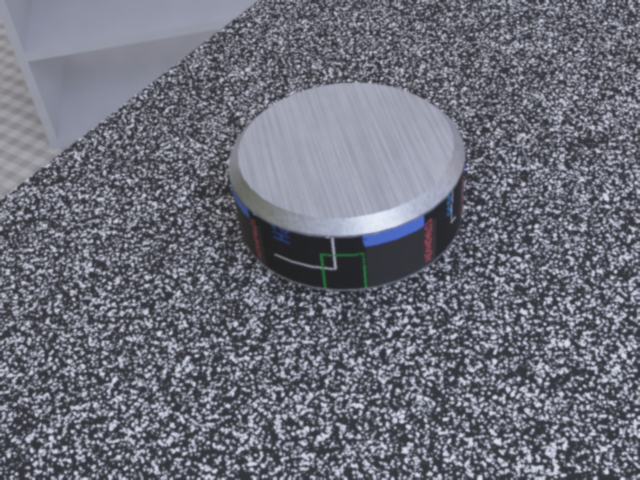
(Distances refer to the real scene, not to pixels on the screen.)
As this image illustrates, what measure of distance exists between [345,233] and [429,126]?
0.192 ft

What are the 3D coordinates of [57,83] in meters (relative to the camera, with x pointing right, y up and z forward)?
(-0.499, 0.298, 1.624)

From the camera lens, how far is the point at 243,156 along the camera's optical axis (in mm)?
305

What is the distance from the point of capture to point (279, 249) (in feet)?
0.960

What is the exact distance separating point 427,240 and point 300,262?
0.044m

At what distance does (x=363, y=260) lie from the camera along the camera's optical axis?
28.6 centimetres

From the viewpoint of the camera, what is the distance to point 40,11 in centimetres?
150.5

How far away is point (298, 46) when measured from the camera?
419 mm

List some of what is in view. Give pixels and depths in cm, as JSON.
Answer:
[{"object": "can", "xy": [348, 186], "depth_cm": 28.8}]

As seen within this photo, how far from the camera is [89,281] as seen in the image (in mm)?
316

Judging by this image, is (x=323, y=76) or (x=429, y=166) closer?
(x=429, y=166)

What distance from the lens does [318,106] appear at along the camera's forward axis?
0.322m

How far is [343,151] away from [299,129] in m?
0.022

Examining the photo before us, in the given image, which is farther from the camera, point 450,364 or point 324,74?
point 324,74

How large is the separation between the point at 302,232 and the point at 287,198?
0.014 meters

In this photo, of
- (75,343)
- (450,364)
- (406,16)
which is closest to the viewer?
(450,364)

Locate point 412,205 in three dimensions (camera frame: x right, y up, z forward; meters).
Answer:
(0.030, 0.011, 0.280)

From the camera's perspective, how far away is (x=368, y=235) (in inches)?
10.94
